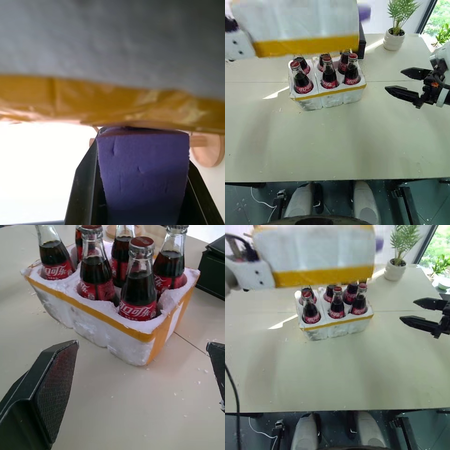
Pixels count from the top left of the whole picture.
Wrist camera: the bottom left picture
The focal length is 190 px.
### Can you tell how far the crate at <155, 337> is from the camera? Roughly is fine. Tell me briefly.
Approximately 24 centimeters.

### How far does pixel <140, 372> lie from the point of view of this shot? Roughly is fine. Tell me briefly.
Somewhere near 31 centimeters.

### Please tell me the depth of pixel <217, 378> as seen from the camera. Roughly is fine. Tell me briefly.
It's 9 centimeters away.

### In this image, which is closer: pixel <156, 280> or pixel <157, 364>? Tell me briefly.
Pixel <156, 280> is nearer the lens.

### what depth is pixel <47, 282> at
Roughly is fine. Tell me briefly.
It's about 29 centimeters away.

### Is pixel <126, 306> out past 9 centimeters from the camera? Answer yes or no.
Yes.

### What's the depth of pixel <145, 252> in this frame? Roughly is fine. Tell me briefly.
20 centimeters from the camera.

